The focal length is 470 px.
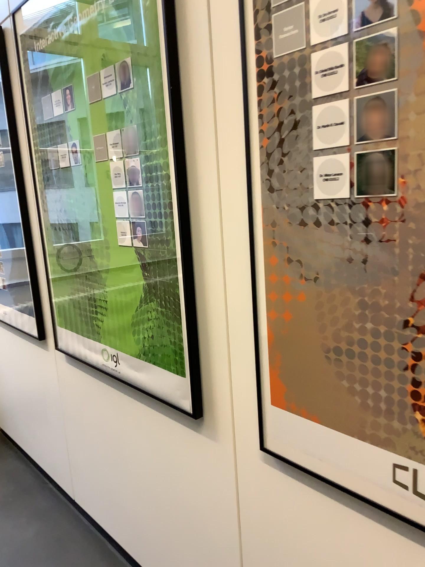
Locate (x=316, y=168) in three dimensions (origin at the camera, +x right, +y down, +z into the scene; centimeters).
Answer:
(19, -20, 86)

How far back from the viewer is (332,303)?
885mm

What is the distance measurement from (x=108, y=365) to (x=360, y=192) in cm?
113

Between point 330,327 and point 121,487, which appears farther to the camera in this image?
point 121,487

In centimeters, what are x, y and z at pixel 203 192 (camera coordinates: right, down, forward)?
(-2, -20, 114)

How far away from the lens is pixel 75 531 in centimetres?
207

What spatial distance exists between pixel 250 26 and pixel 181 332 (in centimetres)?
73

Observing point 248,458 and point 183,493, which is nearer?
point 248,458

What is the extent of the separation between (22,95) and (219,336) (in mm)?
1255

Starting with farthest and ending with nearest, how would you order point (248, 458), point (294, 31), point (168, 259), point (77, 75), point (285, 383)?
1. point (77, 75)
2. point (168, 259)
3. point (248, 458)
4. point (285, 383)
5. point (294, 31)

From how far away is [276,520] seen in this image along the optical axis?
1.14 meters

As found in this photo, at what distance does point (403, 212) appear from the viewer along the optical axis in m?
0.75

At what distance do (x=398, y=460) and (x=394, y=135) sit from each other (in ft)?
1.82

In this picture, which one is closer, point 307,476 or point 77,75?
point 307,476

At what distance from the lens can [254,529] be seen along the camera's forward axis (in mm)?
1209

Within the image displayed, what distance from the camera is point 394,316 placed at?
79cm

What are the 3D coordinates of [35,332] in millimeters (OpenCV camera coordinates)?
(-811, 253, 2168)

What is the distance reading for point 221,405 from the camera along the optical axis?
123 cm

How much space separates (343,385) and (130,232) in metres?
0.76

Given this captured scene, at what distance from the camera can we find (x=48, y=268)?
75.9 inches

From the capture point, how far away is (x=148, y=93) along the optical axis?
47.3 inches

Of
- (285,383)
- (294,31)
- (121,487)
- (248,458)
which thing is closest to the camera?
(294,31)

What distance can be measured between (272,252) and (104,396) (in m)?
1.07
